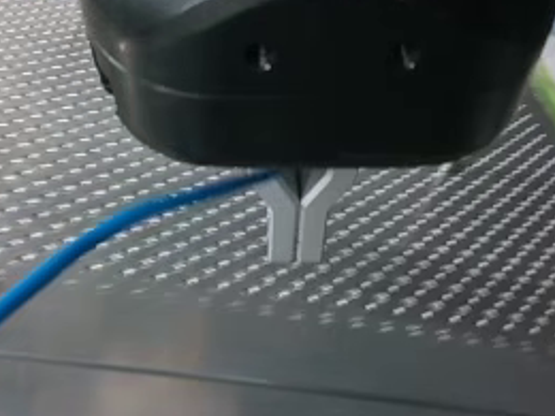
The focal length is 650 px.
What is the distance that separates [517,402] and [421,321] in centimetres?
7.3

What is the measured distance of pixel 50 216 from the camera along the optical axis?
41.3 cm

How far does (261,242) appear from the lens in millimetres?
449

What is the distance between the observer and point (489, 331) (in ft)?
1.45

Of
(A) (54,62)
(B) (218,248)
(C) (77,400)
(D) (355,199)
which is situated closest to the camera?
(C) (77,400)

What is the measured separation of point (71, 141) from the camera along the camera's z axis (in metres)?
0.48

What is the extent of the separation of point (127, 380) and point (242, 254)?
128 millimetres

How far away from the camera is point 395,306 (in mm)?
436

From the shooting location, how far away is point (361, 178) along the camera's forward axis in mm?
549

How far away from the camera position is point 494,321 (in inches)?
17.72

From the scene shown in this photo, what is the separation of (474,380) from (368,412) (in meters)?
0.08

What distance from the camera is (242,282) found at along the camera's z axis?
41.4 cm

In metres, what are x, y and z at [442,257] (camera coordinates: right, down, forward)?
(0.123, 0.037, 0.490)

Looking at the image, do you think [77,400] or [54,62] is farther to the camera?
[54,62]

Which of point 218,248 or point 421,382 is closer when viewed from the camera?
point 421,382

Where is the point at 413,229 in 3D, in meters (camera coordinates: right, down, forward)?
(0.105, 0.017, 0.509)

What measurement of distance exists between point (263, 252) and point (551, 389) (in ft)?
0.66

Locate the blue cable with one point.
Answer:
[1,306]
